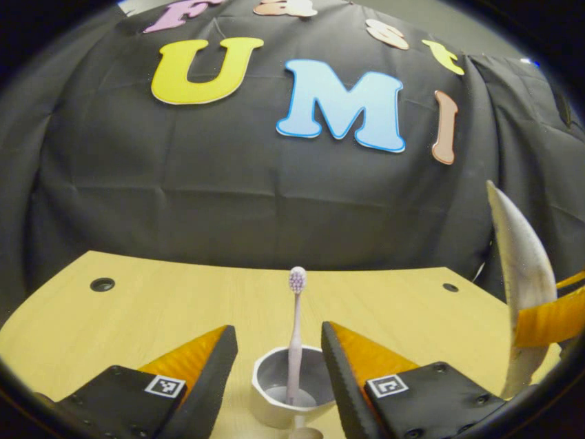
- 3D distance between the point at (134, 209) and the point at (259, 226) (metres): 0.392
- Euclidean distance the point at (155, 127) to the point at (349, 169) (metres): 0.595
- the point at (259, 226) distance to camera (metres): 0.606
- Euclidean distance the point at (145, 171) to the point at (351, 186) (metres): 0.609
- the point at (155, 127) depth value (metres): 0.508
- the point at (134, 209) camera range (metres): 0.537
